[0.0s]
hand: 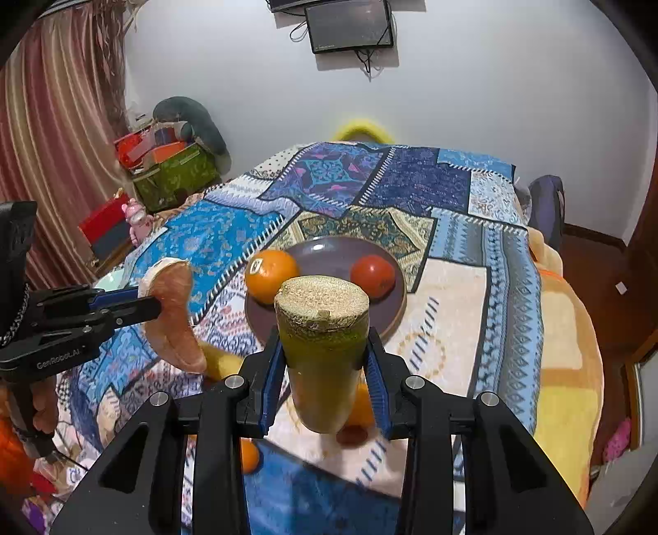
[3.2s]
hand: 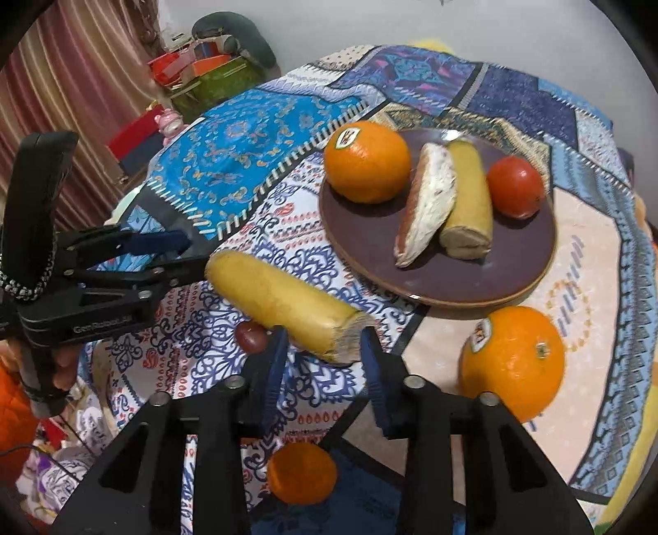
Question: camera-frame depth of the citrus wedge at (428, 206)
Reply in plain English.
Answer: The range from the camera to the citrus wedge at (428, 206) is 13.3 cm.

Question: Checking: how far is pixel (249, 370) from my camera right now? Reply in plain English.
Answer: The camera is separated from pixel (249, 370) by 8.7 cm.

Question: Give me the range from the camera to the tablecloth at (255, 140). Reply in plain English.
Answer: The depth of the tablecloth at (255, 140) is 26.4 cm.

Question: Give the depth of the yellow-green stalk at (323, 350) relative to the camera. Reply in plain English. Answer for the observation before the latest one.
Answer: From where the picture was taken, the yellow-green stalk at (323, 350) is about 9.1 cm away.

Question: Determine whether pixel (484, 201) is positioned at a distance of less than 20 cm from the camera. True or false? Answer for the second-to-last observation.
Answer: False.

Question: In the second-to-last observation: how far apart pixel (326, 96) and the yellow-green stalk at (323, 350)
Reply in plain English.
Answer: As the crow flies, pixel (326, 96) to the yellow-green stalk at (323, 350) is 139.6 cm.

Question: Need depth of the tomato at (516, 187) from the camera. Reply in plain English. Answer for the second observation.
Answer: The estimated depth of the tomato at (516, 187) from the camera is 13.1 cm.

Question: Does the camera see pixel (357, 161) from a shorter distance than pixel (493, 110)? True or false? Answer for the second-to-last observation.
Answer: True.

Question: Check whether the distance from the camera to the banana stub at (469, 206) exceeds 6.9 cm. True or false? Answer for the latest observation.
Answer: True.

